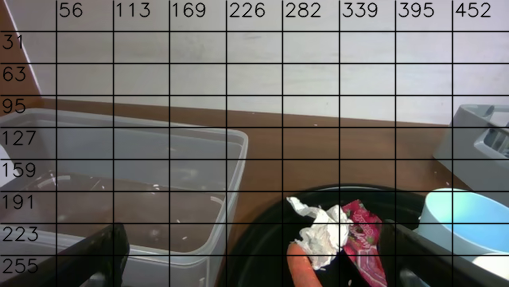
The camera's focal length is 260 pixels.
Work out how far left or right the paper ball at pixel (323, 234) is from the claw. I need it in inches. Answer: right: 3.0
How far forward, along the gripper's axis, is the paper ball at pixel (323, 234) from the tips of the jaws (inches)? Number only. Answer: 5.5
